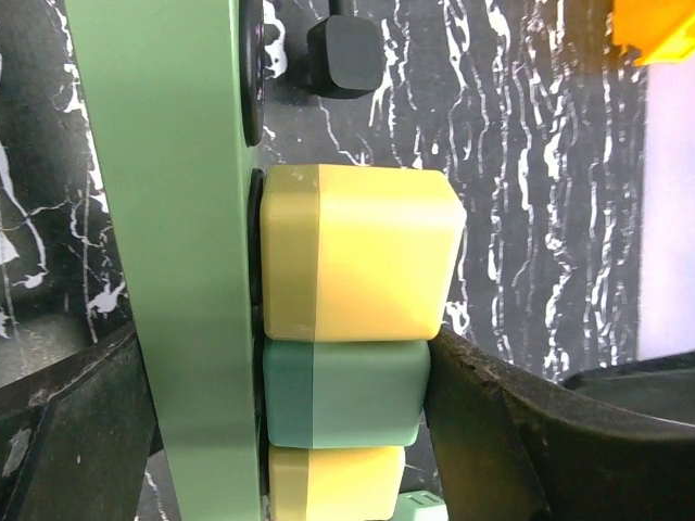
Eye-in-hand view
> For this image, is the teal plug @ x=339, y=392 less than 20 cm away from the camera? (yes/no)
Yes.
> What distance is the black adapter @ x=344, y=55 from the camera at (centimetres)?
About 23 cm.
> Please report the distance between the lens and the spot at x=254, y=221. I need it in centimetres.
About 10 cm.
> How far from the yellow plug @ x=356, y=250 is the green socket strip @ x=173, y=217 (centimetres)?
About 4 cm.
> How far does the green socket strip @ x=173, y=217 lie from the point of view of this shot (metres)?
About 0.09 m.
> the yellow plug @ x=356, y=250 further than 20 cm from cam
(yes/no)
No.
